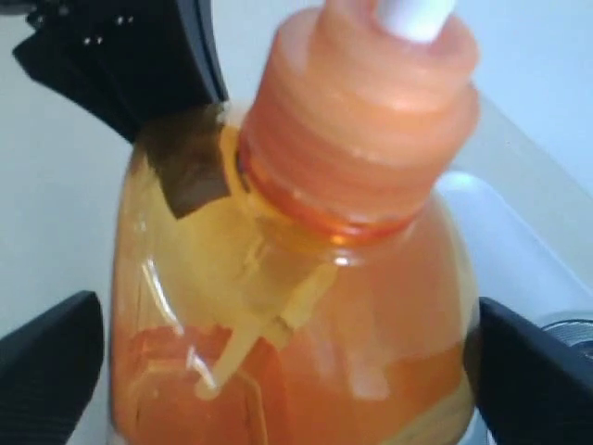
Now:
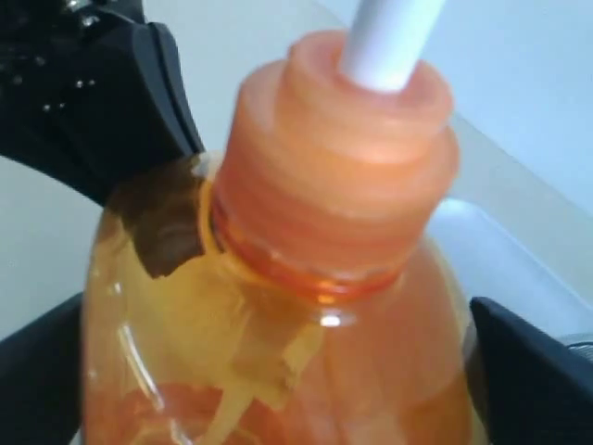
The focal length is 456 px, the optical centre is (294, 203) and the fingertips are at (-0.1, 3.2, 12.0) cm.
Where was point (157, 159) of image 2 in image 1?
[186, 103]
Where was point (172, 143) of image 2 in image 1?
[202, 87]
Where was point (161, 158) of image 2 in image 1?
[189, 102]
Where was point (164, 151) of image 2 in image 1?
[192, 96]
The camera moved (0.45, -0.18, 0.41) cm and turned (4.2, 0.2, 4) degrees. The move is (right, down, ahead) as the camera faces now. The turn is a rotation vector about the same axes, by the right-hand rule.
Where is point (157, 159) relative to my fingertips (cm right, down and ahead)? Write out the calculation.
In image 1: (186, 103)
Lens distortion: small
Without the rotation = (186, 103) rotated by (-4.2, -0.2, -4) degrees = (180, 145)
Disparity in x = 180 - 157 = 23 px
Pixels from centre = 180 - 294 = -114 px
Depth = (focal length × move right - pixels from centre × move ahead) / disparity = (456 × 0.45 - (-114) × 0.41) / 23 = (205.2 - (-46.74)) / 23 = 251.94 / 23 = 11.0 cm
Right of the camera = (x - centre x) × depth / focal length = (157 - 294) × 11.0 / 456 = -3.3 cm
Down from the camera = (y - centre y) × depth / focal length = (159 - 203) × 11.0 / 456 = -1.1 cm
From the fingertips = (right, down, depth) - fingertips = (-3.3, -1.1, 11.0) - (-0.1, 3.2, 12.0) = (-3.2, -4.3, -1.0) cm
Would closing now pinch that exact spot? no
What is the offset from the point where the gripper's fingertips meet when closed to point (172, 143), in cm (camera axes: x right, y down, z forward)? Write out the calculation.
In image 1: (202, 87)
Lens distortion: small
Without the rotation = (202, 87) rotated by (-4.2, -0.2, -4) degrees = (195, 129)
Disparity in x = 195 - 172 = 23 px
Pixels from centre = 195 - 294 = -99 px
Depth = (focal length × move right - pixels from centre × move ahead) / disparity = (456 × 0.45 - (-99) × 0.41) / 23 = (205.2 - (-40.59)) / 23 = 245.79 / 23 = 10.7 cm
Right of the camera = (x - centre x) × depth / focal length = (172 - 294) × 10.7 / 456 = -2.9 cm
Down from the camera = (y - centre y) × depth / focal length = (143 - 203) × 10.7 / 456 = -1.4 cm
From the fingertips = (right, down, depth) - fingertips = (-2.9, -1.4, 10.7) - (-0.1, 3.2, 12.0) = (-2.8, -4.6, -1.3) cm
Would closing now pinch that exact spot? no
